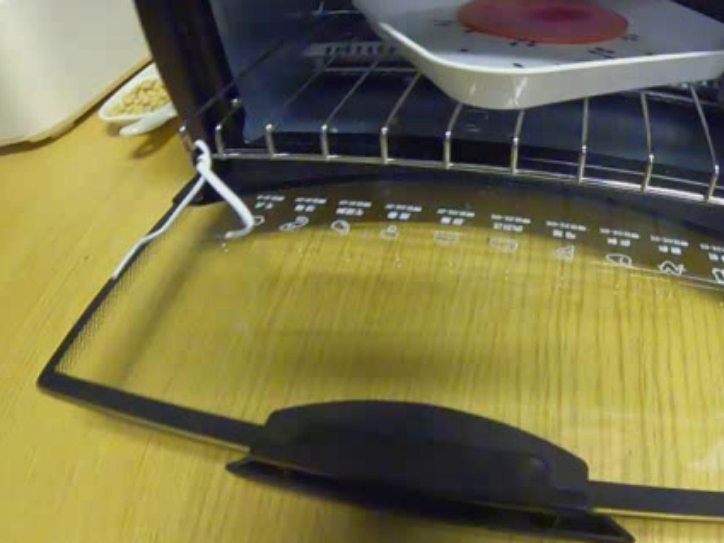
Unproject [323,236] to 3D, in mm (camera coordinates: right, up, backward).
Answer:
(-17, 18, -245)

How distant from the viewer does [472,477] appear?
0.113m

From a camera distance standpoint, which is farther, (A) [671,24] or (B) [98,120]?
(B) [98,120]

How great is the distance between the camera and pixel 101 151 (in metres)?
0.363

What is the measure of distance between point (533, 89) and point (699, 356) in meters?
0.125

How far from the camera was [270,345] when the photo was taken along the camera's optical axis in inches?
8.22

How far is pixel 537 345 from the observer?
0.189 metres

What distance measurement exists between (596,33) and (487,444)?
18.4 centimetres

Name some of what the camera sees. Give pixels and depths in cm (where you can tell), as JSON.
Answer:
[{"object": "white square plate", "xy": [555, 58], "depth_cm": 17.4}, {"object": "wire rack", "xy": [489, 137]}, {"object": "small dish", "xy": [139, 105], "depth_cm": 36.8}]

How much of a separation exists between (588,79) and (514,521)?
0.164m

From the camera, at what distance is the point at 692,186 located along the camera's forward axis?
16.2 cm

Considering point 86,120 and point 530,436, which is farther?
point 86,120

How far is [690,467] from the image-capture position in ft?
0.472

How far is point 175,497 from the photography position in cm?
17.4

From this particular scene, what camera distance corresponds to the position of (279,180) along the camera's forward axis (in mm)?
224

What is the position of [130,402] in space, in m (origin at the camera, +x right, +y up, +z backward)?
(-0.072, -0.041, -0.156)

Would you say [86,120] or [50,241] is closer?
[50,241]

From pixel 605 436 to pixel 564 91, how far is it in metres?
0.135
